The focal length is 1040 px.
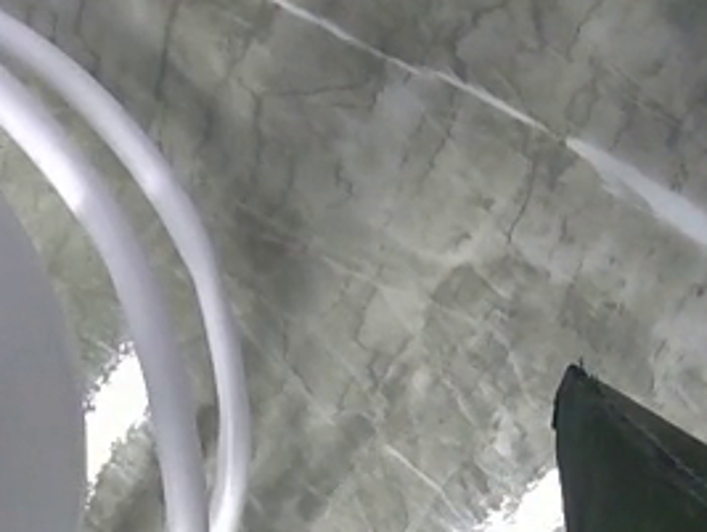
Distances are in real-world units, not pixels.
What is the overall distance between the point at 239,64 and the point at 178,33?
0.01m

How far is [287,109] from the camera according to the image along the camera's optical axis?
0.19 meters

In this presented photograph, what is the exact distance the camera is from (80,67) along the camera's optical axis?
0.19 metres

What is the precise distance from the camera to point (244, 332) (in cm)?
19.8

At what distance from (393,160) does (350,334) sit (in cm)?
3.4

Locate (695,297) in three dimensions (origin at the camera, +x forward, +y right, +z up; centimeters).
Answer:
(18.3, 5.9, -0.6)

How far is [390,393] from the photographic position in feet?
0.65

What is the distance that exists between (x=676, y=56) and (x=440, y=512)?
0.307 ft

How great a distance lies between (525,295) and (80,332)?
8.6 centimetres

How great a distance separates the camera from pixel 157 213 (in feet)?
0.64

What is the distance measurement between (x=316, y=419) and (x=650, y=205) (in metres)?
0.07

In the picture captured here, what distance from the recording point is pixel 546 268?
18.6cm

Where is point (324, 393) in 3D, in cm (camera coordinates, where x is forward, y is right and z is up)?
(19.9, -0.6, -2.4)

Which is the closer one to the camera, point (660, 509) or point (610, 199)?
point (660, 509)

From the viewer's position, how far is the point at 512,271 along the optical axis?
0.19m

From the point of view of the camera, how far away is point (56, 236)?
0.653 feet

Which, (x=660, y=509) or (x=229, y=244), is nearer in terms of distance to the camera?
(x=660, y=509)

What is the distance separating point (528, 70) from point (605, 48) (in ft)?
0.04

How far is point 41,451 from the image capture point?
16.0cm

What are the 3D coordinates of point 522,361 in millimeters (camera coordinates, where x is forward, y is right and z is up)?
(191, 31, -17)
